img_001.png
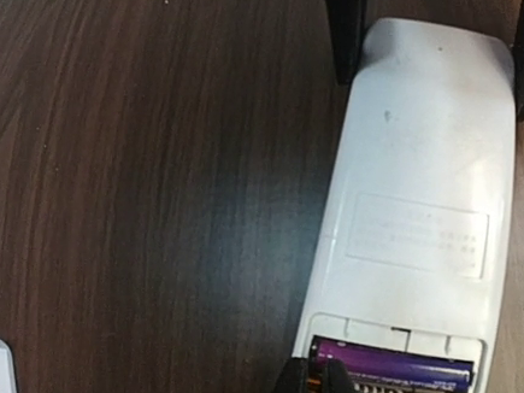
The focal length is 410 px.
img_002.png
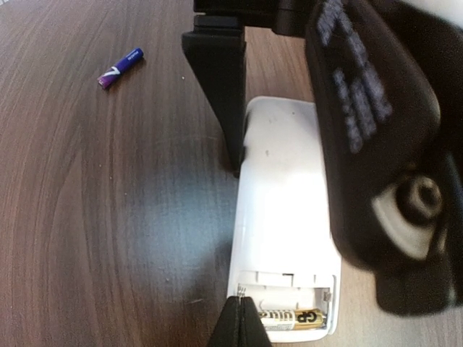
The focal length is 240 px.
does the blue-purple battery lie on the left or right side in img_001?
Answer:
Right
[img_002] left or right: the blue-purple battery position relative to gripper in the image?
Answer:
Left
